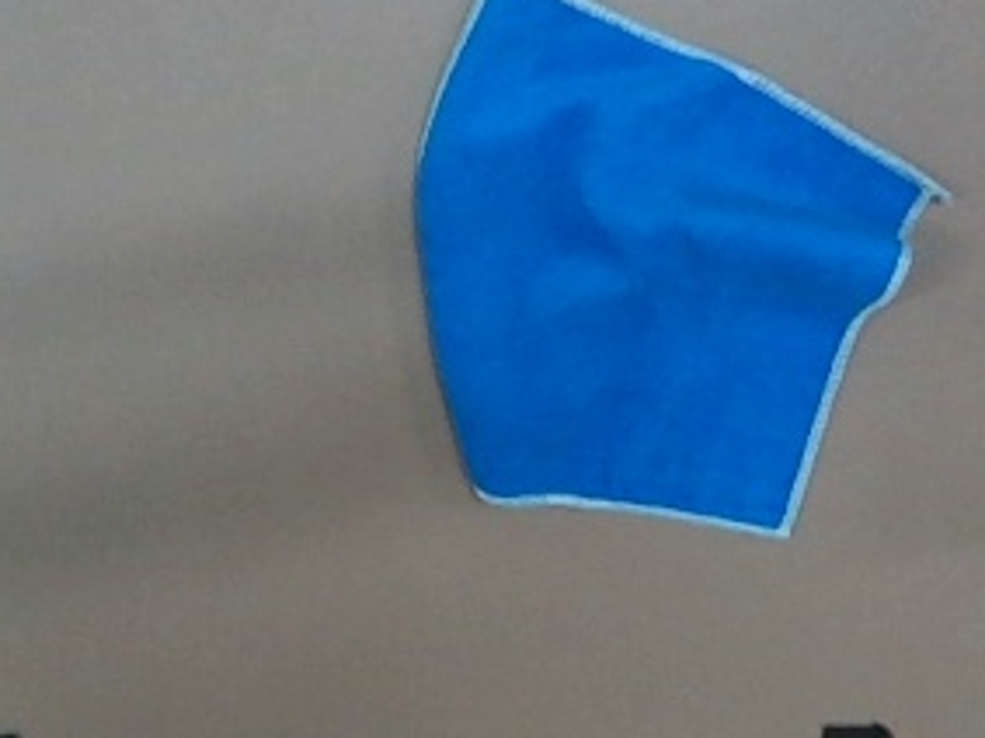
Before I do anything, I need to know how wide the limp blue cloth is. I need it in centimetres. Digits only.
21
